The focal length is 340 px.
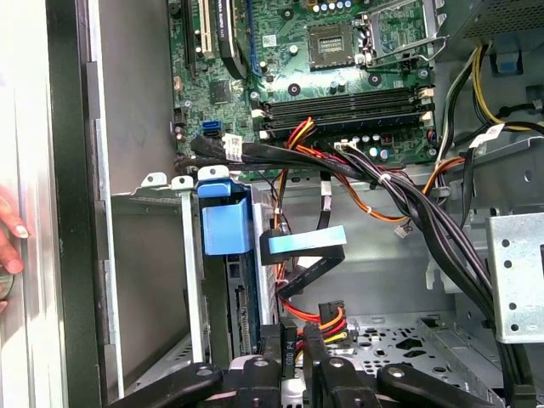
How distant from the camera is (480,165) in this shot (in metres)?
0.227

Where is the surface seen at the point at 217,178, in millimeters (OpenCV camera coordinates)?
(-29, -15, 183)

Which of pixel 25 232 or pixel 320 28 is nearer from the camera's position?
pixel 320 28

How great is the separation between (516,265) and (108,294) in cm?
20.5

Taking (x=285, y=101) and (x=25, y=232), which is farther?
(x=25, y=232)

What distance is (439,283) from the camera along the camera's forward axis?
0.853 feet

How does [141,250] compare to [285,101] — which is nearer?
[141,250]

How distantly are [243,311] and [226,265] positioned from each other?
27mm

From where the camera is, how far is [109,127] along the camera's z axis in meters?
0.228

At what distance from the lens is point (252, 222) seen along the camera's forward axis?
0.201 metres

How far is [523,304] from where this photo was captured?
0.158 metres

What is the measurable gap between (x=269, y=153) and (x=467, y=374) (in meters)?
0.191

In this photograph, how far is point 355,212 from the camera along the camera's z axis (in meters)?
0.325

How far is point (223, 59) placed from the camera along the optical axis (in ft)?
0.872

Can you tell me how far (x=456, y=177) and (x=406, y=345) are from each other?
0.467 ft

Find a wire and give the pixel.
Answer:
(329,314)

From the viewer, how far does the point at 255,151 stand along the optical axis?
24.9 cm

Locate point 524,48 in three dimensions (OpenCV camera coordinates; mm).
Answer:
(226, -142, 297)
